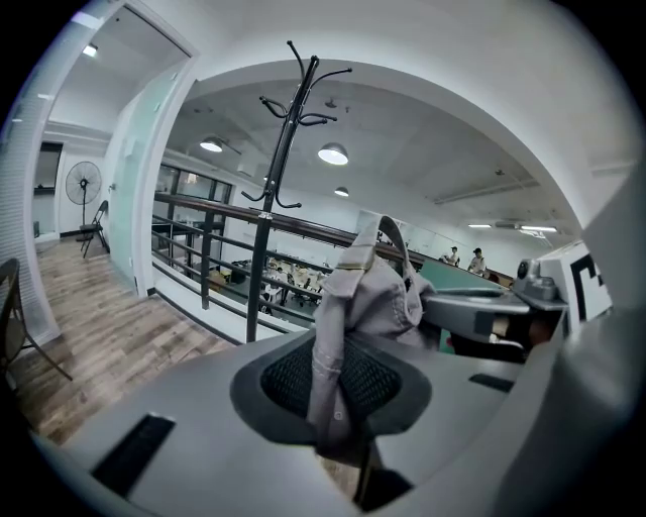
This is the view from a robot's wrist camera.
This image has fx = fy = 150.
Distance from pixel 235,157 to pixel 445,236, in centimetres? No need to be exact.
815 centimetres or so.
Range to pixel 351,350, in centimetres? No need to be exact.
9 centimetres or so.
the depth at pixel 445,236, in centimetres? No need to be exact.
Around 543 centimetres.
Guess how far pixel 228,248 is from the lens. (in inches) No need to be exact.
250 inches.
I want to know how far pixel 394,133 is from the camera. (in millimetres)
2562 millimetres or so.
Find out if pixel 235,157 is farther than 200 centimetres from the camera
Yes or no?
yes
